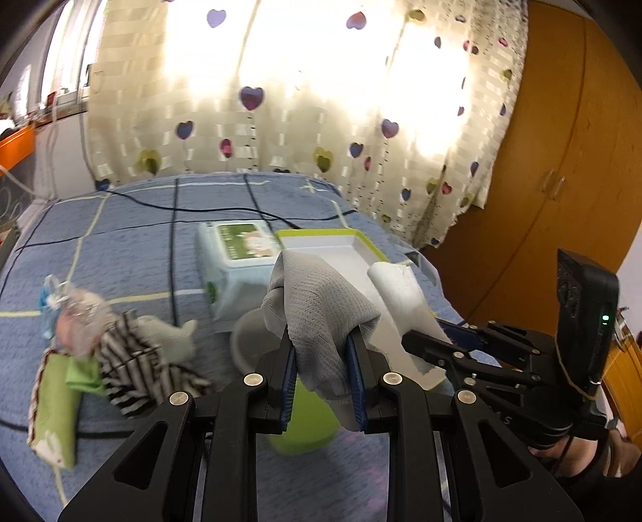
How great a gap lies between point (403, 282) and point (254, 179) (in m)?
0.481

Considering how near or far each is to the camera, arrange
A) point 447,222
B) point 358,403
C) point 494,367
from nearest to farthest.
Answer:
point 358,403 → point 494,367 → point 447,222

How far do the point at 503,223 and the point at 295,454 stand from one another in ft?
3.385

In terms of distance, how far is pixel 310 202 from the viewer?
52.4 cm

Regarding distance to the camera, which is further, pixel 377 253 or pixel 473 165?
pixel 473 165

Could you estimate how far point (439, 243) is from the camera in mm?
978

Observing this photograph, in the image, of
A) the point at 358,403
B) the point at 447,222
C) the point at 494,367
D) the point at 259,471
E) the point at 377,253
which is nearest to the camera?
the point at 358,403

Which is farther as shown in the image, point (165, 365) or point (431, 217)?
point (431, 217)

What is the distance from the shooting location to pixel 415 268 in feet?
1.457

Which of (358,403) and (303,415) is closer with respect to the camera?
(358,403)

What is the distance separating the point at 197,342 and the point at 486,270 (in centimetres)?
105.2

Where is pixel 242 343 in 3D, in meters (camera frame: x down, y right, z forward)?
(0.058, -0.060, 0.179)

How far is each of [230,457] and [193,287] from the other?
10.52 inches

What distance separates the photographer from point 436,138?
0.709 meters

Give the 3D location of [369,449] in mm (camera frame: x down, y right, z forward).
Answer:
(168, 47, 182)

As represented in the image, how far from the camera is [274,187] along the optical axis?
0.543 meters

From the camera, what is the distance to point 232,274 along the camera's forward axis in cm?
22.3

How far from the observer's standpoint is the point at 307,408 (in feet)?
0.496

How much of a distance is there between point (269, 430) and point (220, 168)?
1.979ft

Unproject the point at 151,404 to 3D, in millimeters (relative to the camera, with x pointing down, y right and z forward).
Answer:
(106, -131, 138)

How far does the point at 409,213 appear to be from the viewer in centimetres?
89.1

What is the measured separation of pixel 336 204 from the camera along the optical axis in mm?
513

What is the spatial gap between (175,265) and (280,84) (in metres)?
0.466
